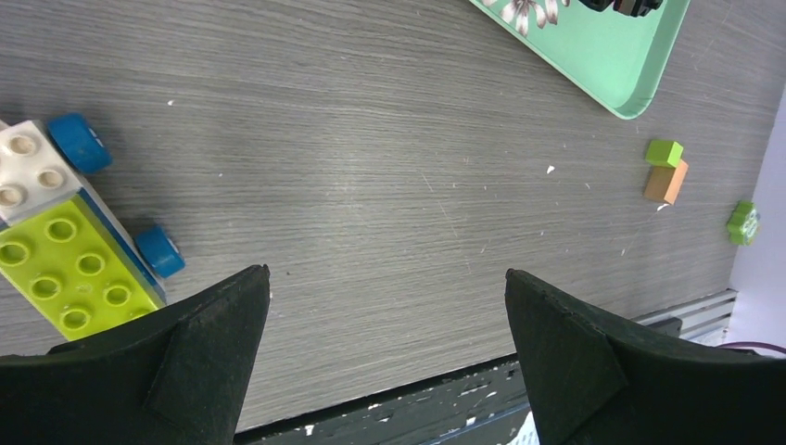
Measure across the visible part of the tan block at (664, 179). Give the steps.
True size ≈ 3.6 cm
Endpoints: (650, 174), (681, 185)
Size in pixels = √((681 - 650)² + (185 - 174)²) = 33 px
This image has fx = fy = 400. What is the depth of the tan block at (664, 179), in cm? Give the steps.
Depth = focal length · true size / size in pixels = 400 · 3.6 / 33 = 43.6 cm
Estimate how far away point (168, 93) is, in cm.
21.1
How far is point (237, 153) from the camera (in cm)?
23.5
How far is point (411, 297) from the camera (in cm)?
32.8
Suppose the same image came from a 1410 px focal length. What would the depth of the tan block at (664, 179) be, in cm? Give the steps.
Depth = focal length · true size / size in pixels = 1410 · 3.6 / 33 = 153.8 cm
